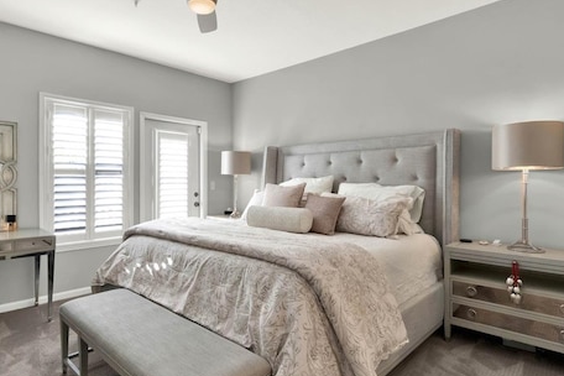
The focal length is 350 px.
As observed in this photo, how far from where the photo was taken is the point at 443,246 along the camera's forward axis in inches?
118

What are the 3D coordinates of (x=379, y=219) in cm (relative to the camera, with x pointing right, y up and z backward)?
(76, -25, -288)

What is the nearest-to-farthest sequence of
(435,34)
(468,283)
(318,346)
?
(318,346) → (468,283) → (435,34)

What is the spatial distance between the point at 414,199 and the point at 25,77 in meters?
3.87

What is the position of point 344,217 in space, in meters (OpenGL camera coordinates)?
(0.52, -0.25, -3.05)

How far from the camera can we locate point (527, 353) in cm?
273

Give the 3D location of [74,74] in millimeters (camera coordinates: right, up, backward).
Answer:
(-2222, 1213, -3479)

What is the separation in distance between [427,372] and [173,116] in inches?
148

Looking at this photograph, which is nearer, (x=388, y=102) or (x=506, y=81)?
(x=506, y=81)

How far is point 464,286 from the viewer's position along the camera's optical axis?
2.80 metres

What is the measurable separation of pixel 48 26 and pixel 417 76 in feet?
11.7

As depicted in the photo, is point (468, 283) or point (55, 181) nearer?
point (468, 283)

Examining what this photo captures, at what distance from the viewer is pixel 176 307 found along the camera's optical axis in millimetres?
1952

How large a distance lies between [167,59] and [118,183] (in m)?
1.61

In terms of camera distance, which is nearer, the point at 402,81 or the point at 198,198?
the point at 402,81

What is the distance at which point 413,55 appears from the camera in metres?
3.46

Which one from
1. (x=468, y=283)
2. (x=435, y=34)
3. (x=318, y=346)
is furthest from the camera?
(x=435, y=34)

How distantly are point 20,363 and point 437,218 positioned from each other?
3.42 meters

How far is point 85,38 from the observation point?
3404mm

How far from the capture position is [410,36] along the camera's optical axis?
3.47 meters

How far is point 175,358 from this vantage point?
1.44 metres

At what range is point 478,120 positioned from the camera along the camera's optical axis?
10.2 feet

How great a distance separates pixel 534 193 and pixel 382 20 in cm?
191
